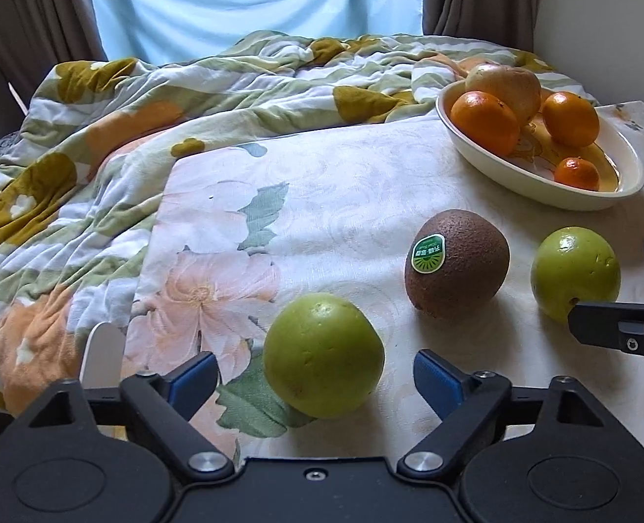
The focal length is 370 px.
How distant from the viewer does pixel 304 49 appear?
0.954 metres

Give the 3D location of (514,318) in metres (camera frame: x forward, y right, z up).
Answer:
(0.177, 0.104, -0.030)

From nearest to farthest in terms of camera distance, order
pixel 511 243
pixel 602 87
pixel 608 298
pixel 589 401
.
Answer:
1. pixel 589 401
2. pixel 608 298
3. pixel 511 243
4. pixel 602 87

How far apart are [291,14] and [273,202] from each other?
4.312 feet

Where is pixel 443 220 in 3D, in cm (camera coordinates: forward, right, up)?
(17.7, 6.1, 2.1)

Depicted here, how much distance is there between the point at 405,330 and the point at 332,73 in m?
0.874

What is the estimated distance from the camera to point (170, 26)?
113.0 centimetres

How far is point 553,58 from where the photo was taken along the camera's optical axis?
0.995m

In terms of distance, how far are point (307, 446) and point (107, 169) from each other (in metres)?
0.691

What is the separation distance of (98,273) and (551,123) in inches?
23.87

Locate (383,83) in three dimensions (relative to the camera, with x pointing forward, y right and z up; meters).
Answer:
(0.785, 0.146, 0.421)

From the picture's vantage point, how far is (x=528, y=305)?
0.594ft

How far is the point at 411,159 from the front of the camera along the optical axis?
0.914ft

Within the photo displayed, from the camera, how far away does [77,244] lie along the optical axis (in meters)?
0.532

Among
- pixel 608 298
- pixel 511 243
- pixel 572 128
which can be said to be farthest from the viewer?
pixel 572 128

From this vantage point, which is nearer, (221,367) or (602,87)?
(221,367)

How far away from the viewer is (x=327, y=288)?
202mm

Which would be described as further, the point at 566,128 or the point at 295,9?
the point at 295,9

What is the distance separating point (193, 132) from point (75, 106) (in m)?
0.445

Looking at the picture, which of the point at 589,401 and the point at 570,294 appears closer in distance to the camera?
the point at 589,401

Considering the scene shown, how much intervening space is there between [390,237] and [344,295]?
52 mm

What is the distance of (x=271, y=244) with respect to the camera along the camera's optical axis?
229mm

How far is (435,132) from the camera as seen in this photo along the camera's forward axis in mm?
303
